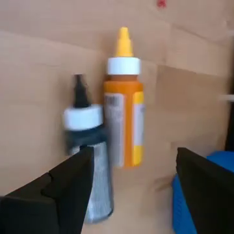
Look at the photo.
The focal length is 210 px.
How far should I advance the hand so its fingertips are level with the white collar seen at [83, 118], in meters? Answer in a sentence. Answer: Measured along the approach axis, the fingertips are short of the white collar seen at [83, 118] by 0.054 meters.
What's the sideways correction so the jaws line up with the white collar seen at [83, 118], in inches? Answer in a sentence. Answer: The left-right offset of the white collar seen at [83, 118] with respect to the end effector is 1.3 inches left.
